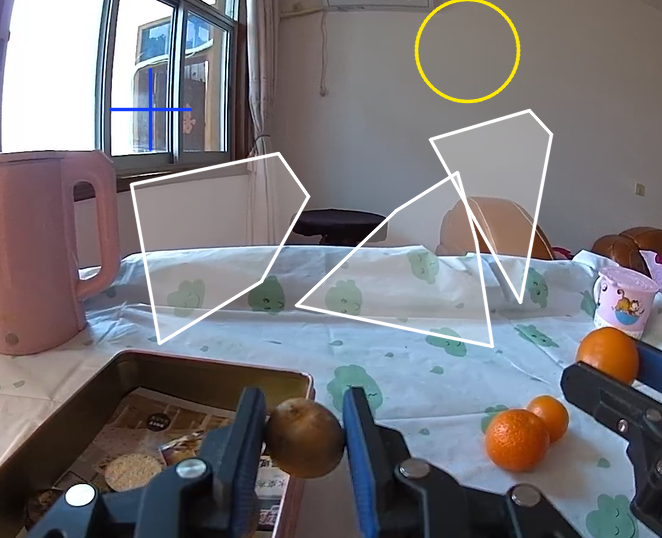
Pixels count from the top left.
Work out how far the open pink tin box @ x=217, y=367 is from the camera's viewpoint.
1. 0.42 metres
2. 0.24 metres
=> 2
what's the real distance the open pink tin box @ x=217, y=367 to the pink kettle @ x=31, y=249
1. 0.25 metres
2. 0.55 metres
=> 1
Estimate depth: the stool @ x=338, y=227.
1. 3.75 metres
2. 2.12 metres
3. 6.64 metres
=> 2
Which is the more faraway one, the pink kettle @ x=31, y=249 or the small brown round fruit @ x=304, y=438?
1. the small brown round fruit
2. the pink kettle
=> 2
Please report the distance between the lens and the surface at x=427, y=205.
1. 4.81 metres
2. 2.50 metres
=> 2
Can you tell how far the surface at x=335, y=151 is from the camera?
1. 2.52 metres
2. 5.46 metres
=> 1
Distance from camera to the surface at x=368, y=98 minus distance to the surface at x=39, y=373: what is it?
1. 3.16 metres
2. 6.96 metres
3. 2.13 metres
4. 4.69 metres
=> 3
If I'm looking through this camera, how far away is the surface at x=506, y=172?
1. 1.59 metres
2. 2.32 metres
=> 2
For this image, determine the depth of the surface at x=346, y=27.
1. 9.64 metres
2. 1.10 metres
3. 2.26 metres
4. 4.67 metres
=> 3
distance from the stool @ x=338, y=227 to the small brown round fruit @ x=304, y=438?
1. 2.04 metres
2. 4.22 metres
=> 1
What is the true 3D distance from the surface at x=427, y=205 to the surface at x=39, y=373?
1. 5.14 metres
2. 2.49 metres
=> 2
